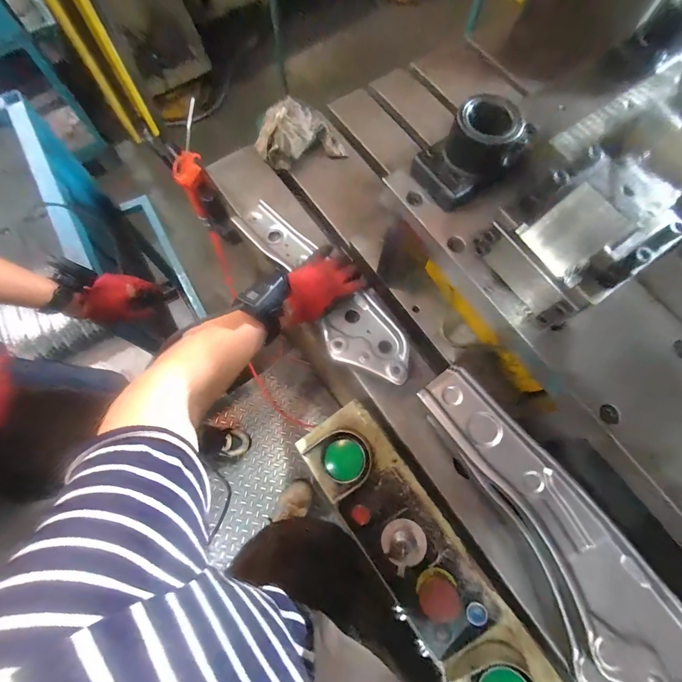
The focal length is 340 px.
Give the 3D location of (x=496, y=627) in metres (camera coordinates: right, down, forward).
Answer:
(0.228, 0.420, 0.503)

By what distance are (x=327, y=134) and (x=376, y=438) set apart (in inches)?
23.92

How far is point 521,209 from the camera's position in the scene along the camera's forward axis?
35.0 centimetres

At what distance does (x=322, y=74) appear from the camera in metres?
2.022

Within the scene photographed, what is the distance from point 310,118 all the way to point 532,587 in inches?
35.55

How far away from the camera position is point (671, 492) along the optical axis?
0.335 m

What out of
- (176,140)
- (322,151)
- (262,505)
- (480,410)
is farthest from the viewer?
(176,140)

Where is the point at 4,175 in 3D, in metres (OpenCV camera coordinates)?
(-0.968, -0.476, 0.989)

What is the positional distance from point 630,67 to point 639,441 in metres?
0.515

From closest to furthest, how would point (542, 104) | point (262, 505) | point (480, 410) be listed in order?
point (480, 410) → point (542, 104) → point (262, 505)

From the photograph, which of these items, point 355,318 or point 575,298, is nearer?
point 575,298

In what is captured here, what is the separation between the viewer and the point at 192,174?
0.703m

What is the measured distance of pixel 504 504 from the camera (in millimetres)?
463

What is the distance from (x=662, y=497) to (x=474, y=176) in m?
0.385

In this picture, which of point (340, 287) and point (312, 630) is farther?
point (340, 287)

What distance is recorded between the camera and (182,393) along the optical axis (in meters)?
0.310

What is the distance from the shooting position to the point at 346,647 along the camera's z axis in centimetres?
25.3

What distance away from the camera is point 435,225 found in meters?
0.416

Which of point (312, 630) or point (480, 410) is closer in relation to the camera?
point (312, 630)

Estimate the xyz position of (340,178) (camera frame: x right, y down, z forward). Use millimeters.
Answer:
(-1, -336, 710)

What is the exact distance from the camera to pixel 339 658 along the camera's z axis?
23.9 centimetres

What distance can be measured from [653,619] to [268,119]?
941 mm

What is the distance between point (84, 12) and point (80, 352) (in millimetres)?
823
